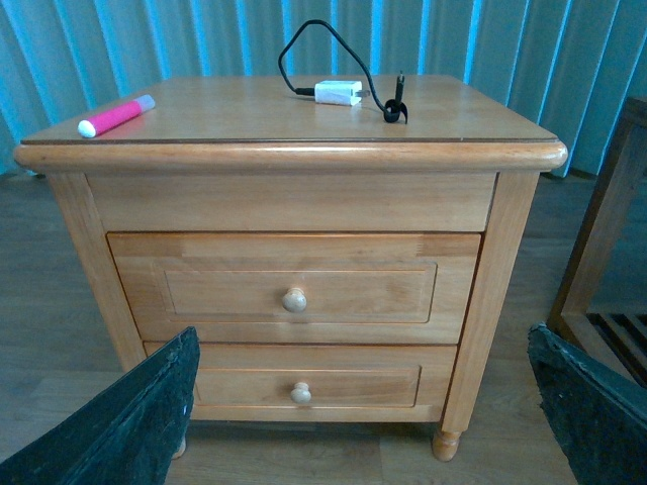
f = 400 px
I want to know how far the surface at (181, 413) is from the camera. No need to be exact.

The surface at (181, 413) has a depth from the camera of 9 centimetres.

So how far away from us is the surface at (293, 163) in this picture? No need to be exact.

Seen from the camera, the surface at (293, 163) lies at a depth of 34 centimetres.

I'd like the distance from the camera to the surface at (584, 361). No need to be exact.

From the viewpoint of this photo, the surface at (584, 361) is 8 centimetres away.

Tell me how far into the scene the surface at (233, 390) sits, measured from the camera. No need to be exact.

The photo places the surface at (233, 390) at a depth of 52 centimetres.

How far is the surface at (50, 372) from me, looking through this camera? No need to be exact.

The surface at (50, 372) is at a depth of 76 centimetres.

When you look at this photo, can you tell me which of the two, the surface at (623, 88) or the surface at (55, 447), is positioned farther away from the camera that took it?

Of the surface at (623, 88) and the surface at (55, 447), the one sitting further away is the surface at (623, 88).

